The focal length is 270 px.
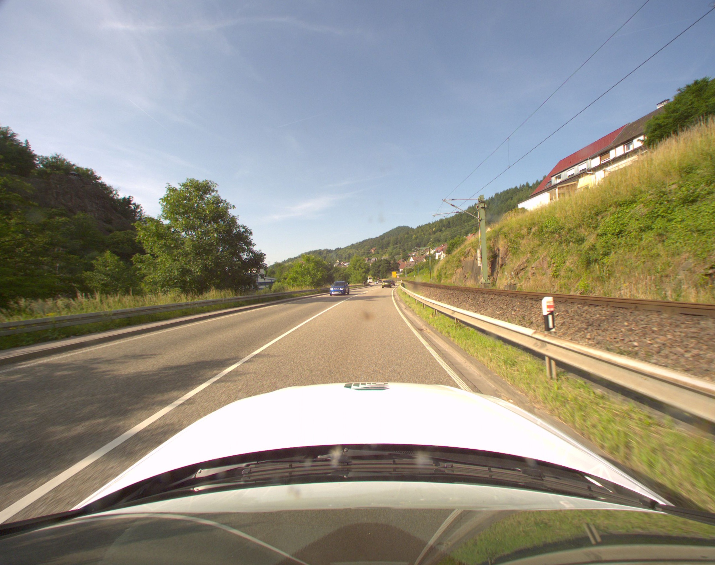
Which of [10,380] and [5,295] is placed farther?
[5,295]

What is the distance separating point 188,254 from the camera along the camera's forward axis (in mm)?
16272

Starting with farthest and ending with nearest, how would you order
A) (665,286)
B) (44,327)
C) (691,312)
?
(665,286)
(44,327)
(691,312)

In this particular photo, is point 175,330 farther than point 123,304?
No

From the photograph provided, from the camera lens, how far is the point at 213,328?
808 centimetres

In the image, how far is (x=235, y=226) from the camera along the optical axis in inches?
707

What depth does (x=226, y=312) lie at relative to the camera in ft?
40.4

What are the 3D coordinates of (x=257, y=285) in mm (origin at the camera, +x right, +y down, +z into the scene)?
(-9080, 384, 23113)

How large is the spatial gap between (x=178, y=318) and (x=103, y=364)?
5588 mm

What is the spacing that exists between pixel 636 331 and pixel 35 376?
9.61 meters

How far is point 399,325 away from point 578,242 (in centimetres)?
1054

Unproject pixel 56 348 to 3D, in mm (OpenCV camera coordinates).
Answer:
(-6523, 1420, 5714)

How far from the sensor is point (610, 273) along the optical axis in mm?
10928

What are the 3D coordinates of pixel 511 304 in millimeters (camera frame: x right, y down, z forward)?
(4745, 731, 8507)

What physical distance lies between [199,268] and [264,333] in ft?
35.2

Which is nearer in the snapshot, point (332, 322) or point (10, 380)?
point (10, 380)

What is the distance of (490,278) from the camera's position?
23.9 metres

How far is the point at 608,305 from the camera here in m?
6.15

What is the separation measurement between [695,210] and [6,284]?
33715 mm

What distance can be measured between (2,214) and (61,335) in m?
23.9

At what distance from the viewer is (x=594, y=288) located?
11.6 metres

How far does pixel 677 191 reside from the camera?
29.8ft

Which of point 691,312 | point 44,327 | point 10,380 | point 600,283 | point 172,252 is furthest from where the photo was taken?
point 172,252
